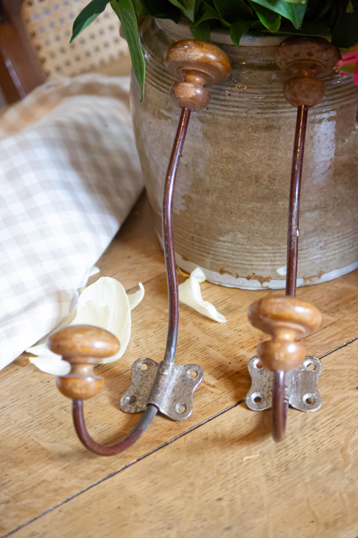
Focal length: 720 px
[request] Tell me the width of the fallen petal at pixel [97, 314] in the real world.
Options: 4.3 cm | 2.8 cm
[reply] 4.3 cm
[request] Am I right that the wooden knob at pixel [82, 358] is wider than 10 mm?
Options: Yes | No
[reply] Yes
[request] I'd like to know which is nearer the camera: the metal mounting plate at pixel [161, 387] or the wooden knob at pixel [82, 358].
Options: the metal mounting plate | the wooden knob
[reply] the wooden knob
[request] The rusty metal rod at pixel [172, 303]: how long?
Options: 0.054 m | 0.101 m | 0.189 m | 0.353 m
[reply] 0.189 m
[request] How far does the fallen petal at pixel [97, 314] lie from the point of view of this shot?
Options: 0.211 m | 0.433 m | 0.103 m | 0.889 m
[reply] 0.433 m
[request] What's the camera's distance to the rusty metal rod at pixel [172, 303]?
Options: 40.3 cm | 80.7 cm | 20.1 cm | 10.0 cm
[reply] 40.3 cm
